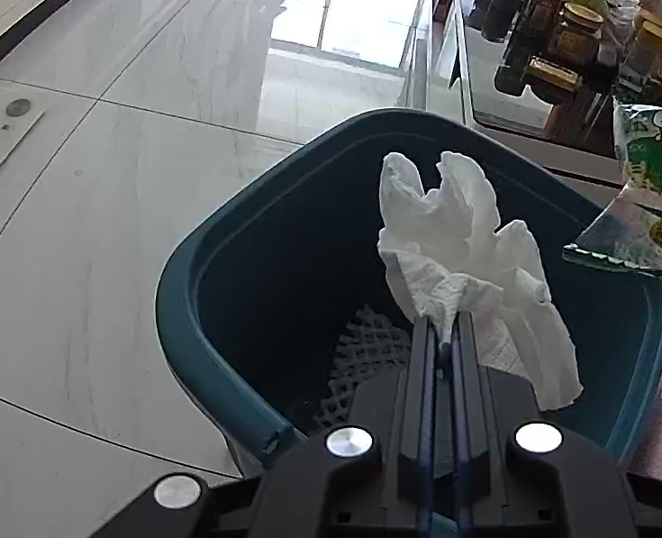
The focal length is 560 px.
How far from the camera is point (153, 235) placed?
1.03m

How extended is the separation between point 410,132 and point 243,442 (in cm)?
18.1

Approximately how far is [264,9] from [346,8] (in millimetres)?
306

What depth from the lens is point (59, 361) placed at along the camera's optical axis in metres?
0.82

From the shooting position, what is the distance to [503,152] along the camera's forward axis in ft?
0.90

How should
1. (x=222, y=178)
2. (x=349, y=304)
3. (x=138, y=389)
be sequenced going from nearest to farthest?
1. (x=349, y=304)
2. (x=138, y=389)
3. (x=222, y=178)

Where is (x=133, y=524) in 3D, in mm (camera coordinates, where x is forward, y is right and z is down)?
(68, -28, 36)

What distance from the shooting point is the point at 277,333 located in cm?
29.4

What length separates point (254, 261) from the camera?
0.25 metres

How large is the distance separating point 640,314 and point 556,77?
77.4 cm

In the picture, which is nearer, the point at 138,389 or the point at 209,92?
the point at 138,389

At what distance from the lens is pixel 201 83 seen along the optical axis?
1372 mm

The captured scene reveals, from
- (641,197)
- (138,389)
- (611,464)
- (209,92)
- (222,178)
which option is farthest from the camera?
(209,92)

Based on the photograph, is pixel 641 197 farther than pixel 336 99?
No

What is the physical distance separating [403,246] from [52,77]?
4.779 feet

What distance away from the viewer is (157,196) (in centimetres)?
109.6

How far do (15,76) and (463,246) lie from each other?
151.9 cm

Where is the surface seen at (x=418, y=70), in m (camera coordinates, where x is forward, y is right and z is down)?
(1.585, 0.256, -0.599)

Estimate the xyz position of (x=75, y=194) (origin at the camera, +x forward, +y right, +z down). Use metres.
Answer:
(1.050, -0.534, -0.133)

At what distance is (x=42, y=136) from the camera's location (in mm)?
1138

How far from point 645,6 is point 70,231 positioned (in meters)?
1.25

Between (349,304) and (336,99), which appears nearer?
(349,304)

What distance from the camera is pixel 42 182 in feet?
3.46
